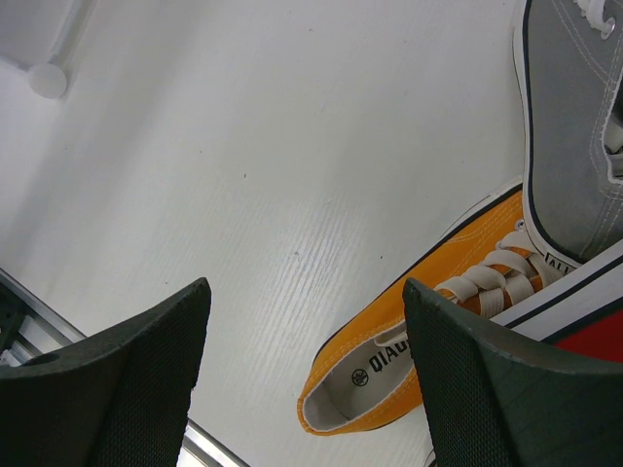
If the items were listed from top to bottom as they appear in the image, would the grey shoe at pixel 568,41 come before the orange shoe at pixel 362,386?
Yes.
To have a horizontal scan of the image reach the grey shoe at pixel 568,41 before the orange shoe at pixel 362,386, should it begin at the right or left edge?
Right.
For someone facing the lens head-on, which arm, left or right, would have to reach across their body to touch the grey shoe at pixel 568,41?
Right.
